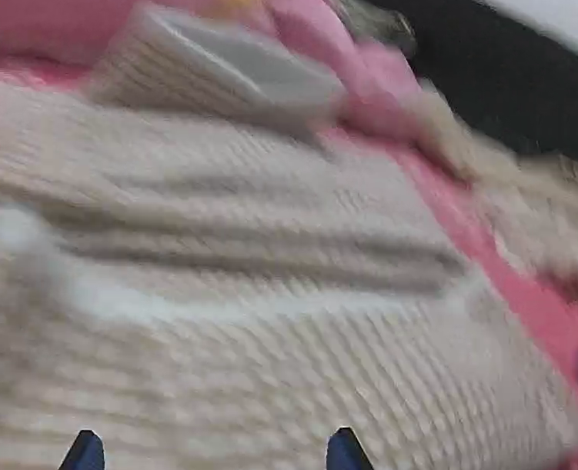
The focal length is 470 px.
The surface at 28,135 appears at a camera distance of 25.9 cm.
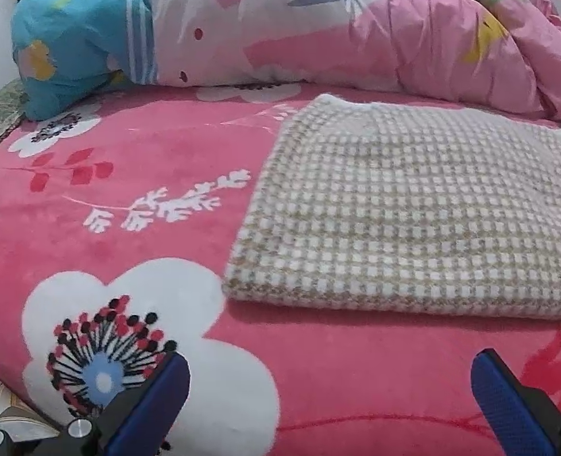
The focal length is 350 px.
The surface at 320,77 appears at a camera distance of 55.7 cm.
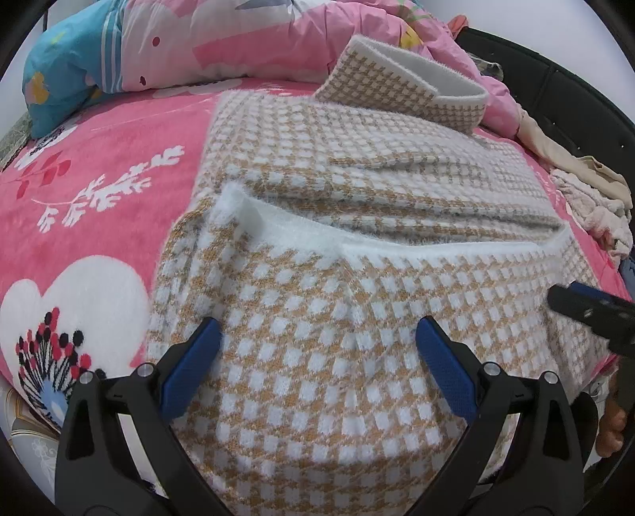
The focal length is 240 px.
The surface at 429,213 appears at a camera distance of 15.0 cm.
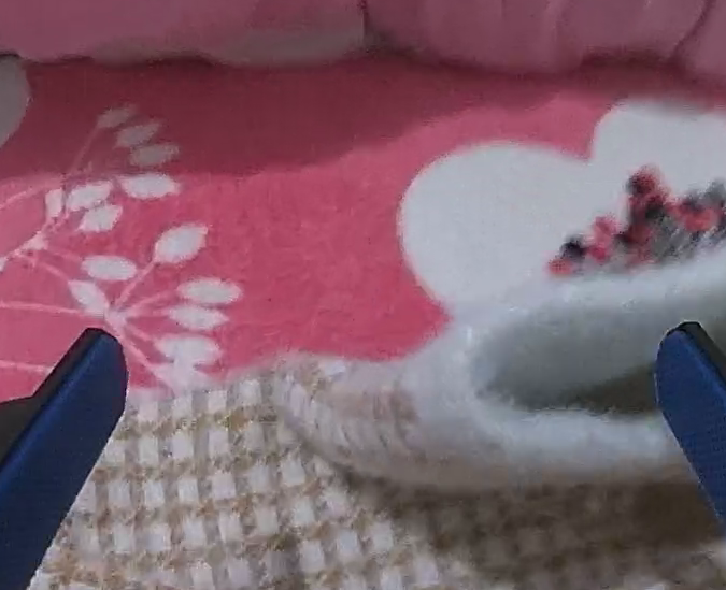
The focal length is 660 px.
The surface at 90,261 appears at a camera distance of 24.0 cm.
